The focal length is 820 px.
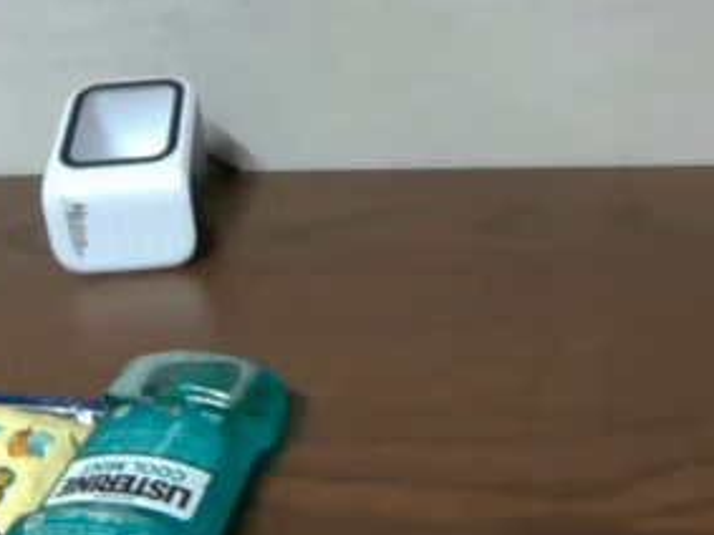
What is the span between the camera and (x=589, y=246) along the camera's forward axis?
19.63 inches

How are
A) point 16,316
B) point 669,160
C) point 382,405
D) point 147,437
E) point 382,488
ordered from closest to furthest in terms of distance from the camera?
point 147,437 → point 382,488 → point 382,405 → point 16,316 → point 669,160

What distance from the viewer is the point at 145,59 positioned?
0.602 meters

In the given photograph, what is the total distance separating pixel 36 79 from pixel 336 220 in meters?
0.259

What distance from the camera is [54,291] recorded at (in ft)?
1.651

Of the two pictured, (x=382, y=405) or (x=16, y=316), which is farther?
(x=16, y=316)

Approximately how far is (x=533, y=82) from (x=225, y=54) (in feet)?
0.717

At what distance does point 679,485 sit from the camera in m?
0.322

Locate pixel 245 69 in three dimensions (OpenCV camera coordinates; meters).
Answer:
(-0.078, -0.142, 0.595)

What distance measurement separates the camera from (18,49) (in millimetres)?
615

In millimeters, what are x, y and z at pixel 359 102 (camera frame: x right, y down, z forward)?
(3, -119, 594)

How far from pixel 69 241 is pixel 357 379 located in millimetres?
214

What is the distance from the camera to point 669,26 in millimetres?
533

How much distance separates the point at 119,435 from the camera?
1.021 feet

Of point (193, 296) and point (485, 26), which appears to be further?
point (485, 26)

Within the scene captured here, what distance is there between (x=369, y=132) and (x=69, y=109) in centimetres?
20.5

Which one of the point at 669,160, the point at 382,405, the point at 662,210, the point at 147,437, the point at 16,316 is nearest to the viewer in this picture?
the point at 147,437

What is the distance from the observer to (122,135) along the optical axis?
514 millimetres

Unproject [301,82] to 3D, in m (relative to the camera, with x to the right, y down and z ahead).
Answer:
(-0.039, -0.133, 0.593)

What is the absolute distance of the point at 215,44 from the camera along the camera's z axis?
58.8cm

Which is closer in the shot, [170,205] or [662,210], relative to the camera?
[170,205]

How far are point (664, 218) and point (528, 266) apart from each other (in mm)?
108

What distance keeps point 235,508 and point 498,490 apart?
0.350 feet
